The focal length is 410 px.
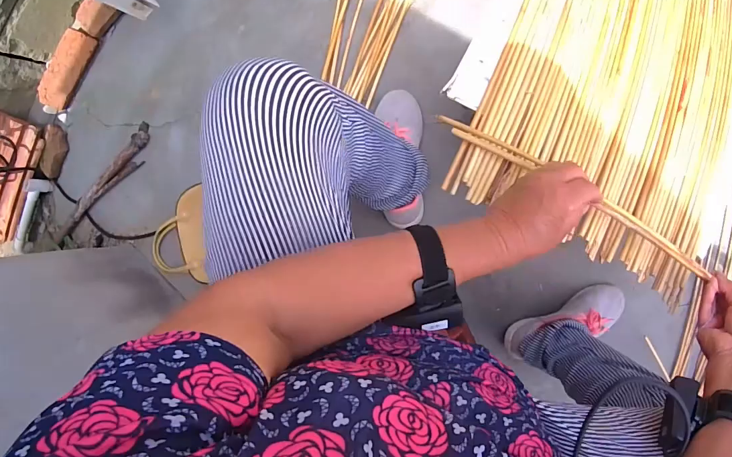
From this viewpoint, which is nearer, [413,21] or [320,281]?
[320,281]

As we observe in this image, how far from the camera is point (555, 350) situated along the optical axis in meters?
0.582

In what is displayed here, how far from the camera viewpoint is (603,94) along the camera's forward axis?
17.93 inches

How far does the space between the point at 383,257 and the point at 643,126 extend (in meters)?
0.413

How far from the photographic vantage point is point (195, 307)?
259 millimetres

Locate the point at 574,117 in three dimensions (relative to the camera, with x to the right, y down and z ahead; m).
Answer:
(0.262, -0.149, 0.465)

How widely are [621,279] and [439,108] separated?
0.488 meters

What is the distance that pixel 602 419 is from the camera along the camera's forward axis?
0.339 m

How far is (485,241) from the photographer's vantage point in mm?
338

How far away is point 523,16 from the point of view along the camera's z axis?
474 mm

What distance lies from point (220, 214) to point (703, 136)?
625 mm

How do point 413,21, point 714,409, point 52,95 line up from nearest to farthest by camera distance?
point 714,409, point 413,21, point 52,95

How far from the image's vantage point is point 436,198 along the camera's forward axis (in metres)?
0.747

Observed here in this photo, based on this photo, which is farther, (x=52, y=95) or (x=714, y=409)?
(x=52, y=95)

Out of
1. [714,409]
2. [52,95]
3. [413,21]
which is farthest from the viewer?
[52,95]

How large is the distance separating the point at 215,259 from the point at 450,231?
210 mm

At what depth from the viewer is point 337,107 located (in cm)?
38.7

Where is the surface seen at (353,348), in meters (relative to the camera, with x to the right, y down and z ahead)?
(-0.010, 0.100, 0.337)

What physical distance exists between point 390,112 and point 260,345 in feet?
1.799

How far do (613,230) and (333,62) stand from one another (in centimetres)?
57.3

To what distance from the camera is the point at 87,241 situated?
0.914 m

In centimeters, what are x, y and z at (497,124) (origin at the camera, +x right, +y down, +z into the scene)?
(16.2, -13.3, 48.5)

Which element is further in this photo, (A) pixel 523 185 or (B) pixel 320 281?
(A) pixel 523 185
